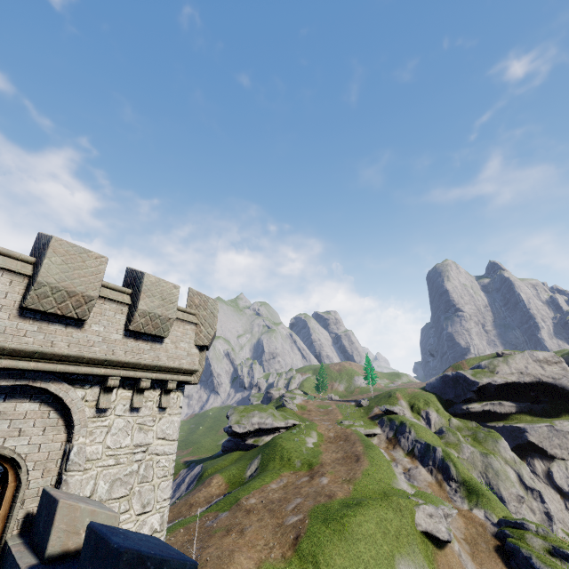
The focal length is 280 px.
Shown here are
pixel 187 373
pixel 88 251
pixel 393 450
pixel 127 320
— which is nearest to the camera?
pixel 88 251

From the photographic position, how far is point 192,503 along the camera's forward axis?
36594 millimetres

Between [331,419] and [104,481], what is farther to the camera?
[331,419]

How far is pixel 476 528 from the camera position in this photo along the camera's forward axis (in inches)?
1179

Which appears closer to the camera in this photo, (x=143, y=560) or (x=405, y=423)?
(x=143, y=560)

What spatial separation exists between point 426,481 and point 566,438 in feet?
110

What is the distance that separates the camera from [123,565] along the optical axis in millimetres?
3645

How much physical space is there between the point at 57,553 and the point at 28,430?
2.90m

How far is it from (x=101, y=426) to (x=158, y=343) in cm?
265

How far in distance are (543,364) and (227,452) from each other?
65010 mm

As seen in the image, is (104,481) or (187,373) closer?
(104,481)

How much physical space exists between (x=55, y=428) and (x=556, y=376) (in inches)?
3002

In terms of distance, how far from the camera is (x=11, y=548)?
575 centimetres

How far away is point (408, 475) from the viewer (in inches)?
1532

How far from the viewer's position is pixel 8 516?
629cm

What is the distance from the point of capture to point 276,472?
36562 mm

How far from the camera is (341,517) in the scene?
25406 mm

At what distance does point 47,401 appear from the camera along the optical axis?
7.27m

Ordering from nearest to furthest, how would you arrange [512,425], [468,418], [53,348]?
[53,348] → [512,425] → [468,418]

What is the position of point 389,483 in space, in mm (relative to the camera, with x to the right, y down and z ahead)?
(12510, 23594, 33781)

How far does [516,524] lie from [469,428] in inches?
1065

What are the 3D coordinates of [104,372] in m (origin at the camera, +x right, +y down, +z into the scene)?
(-4.98, 2.45, 7.88)

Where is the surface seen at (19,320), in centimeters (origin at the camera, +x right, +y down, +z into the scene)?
(-606, 82, 649)
